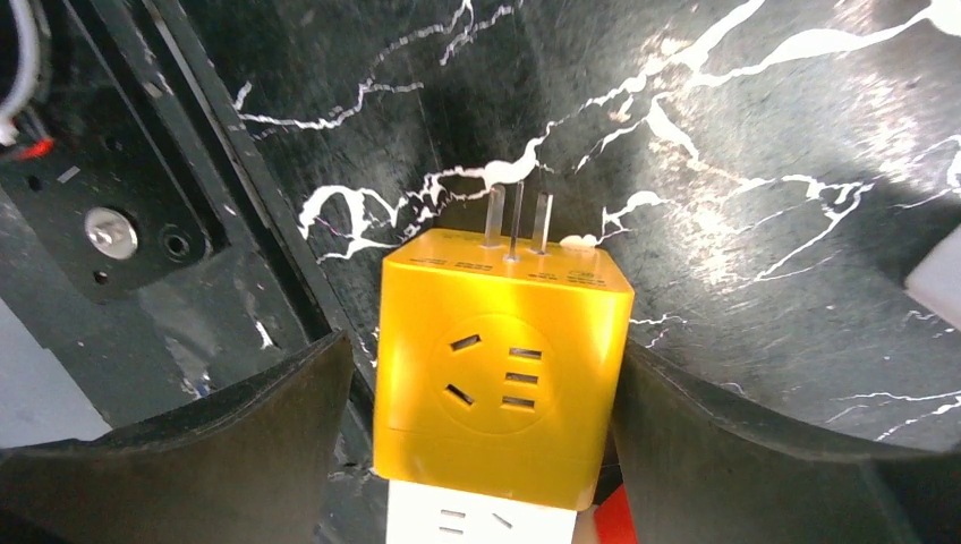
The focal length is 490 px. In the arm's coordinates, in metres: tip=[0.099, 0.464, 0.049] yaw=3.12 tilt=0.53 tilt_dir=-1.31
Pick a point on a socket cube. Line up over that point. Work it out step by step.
Socket cube: at (504, 373)
Where the gripper would land: (475, 339)
Offset right in the picture: about 0.012 m
Offset up in the picture: about 0.007 m, after correcting for the viewing angle (in raw pixels, the point is below the landing spot)
Picture right, in the arm's axes = (cos(yaw), sin(yaw)) = (cos(3.12), sin(3.12)) = (-1.000, 0.022)
Picture up, in the arm's axes = (-sin(yaw), cos(yaw)) = (-0.022, -1.000)
Move = offset right * picture right + offset up * picture up = 0.012 * (-1.000, 0.022) + 0.007 * (-0.022, -1.000) = (-0.012, -0.007) m
New position = tip + move = (0.099, 0.464) + (-0.012, -0.007) = (0.087, 0.457) m
Length of the move = sqrt((-0.012)^2 + (-0.007)^2) = 0.014 m
Already lined up (within 0.02 m)? 0.014 < 0.02, so yes
